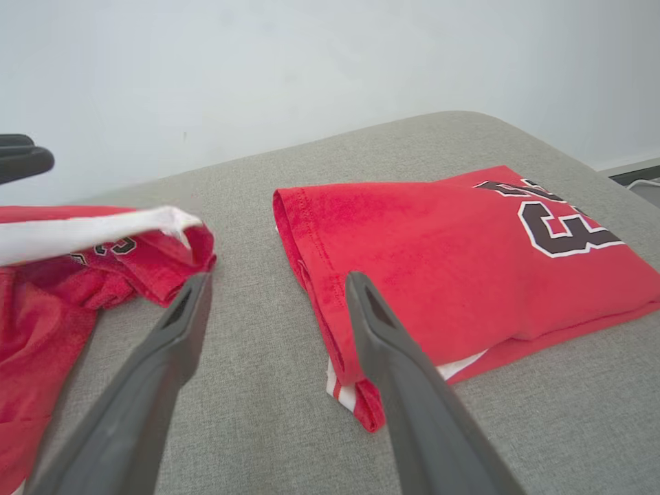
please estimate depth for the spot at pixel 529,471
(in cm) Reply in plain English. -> Seen from the camera, the spot at pixel 529,471 lies at a depth of 16.3 centimetres.
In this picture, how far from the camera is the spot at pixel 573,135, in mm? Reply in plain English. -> Along the camera's viewing axis, the spot at pixel 573,135 is 723 millimetres out.
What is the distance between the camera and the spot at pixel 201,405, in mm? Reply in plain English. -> From the lens, the spot at pixel 201,405 is about 183 millimetres away.
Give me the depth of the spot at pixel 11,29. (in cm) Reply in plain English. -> The range from the camera to the spot at pixel 11,29 is 38.2 centimetres.
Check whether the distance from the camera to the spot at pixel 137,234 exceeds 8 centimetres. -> yes
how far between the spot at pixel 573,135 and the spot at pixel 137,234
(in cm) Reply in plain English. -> Between the spot at pixel 573,135 and the spot at pixel 137,234, the distance is 83.4 centimetres.
